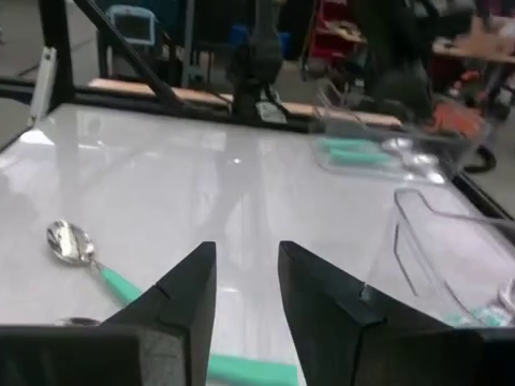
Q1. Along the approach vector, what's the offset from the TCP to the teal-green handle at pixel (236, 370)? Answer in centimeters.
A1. 10.3 cm

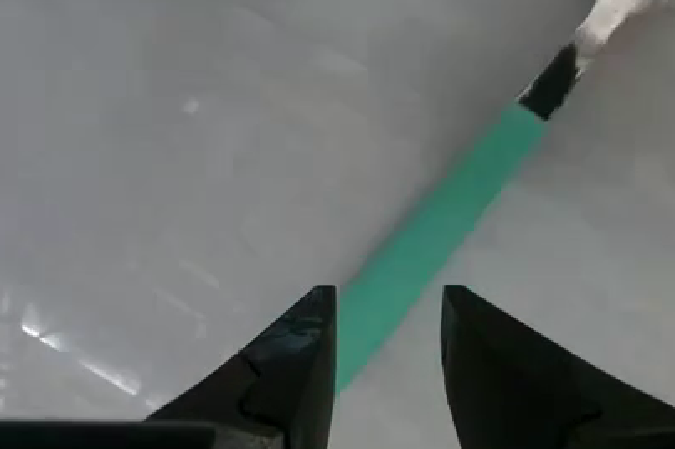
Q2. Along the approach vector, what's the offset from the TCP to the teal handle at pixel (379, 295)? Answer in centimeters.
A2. 4.6 cm

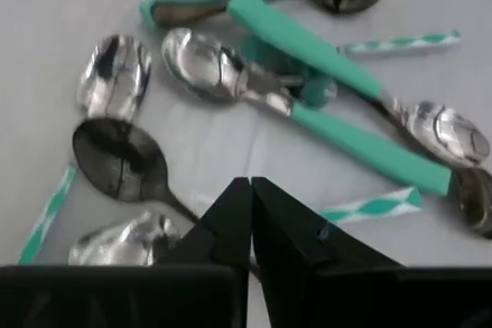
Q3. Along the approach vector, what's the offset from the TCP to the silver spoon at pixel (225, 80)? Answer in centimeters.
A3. 11.0 cm

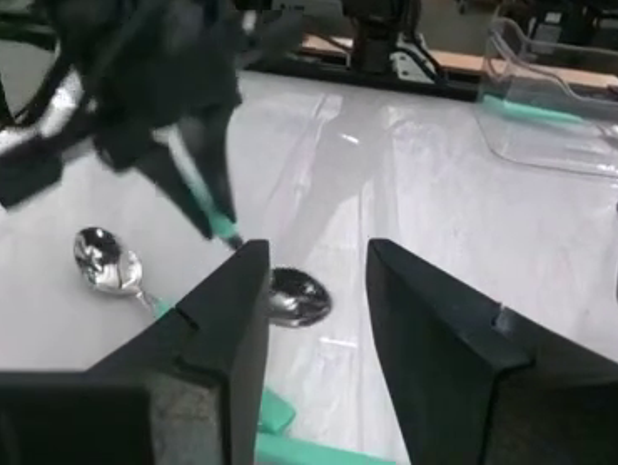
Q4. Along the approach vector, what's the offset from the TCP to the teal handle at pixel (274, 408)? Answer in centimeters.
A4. 12.7 cm

